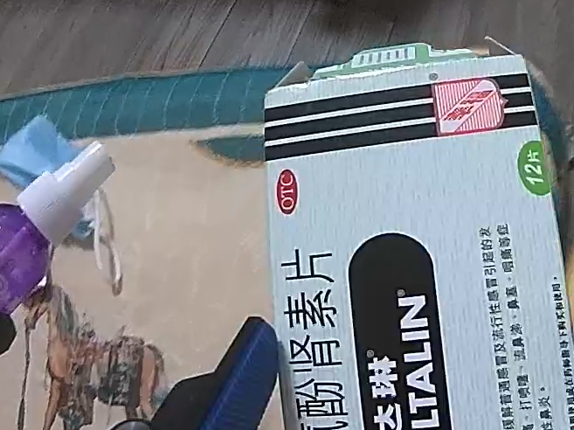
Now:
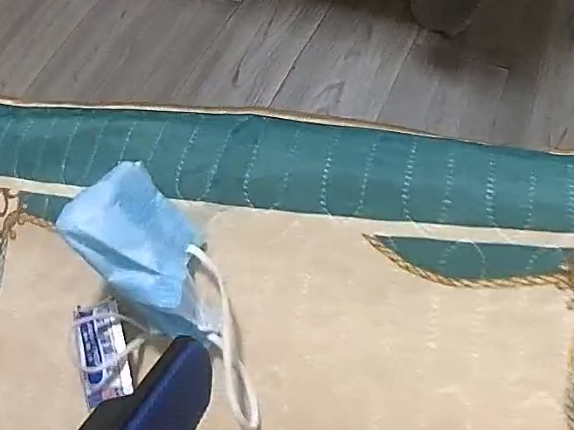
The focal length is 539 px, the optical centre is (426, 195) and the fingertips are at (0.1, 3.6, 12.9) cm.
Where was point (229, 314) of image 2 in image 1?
[105, 211]
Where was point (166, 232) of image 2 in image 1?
[62, 159]
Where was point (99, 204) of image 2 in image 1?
[18, 144]
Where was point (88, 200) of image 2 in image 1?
[11, 143]
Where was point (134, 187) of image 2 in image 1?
[41, 132]
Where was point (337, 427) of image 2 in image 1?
[171, 277]
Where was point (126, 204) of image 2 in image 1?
[36, 143]
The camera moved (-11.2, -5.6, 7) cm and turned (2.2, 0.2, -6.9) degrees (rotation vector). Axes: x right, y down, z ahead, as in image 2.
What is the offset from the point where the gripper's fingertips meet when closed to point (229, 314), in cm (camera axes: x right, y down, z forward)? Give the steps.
Same point in image 1: (105, 211)
Lens distortion: too large to triangulate
Depth by eye ≈ 21.7 cm
Right of the camera ≈ -8.5 cm
Down from the camera ≈ 5.1 cm
Offset = (right, down, depth) - fingertips = (-8.5, 5.1, 21.7) - (0.1, 3.6, 12.9) = (-8.6, 1.5, 8.8) cm
Would closing now pinch that exact spot? no
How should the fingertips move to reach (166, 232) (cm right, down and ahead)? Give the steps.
Same point in image 1: (62, 159)
Lens distortion: too large to triangulate
Depth by eye ≈ 21.1 cm
Right of the camera ≈ -11.1 cm
Down from the camera ≈ 1.6 cm
Offset = (right, down, depth) - fingertips = (-11.1, 1.6, 21.1) - (0.1, 3.6, 12.9) = (-11.2, -2.0, 8.2) cm
Would closing now pinch that exact spot? no
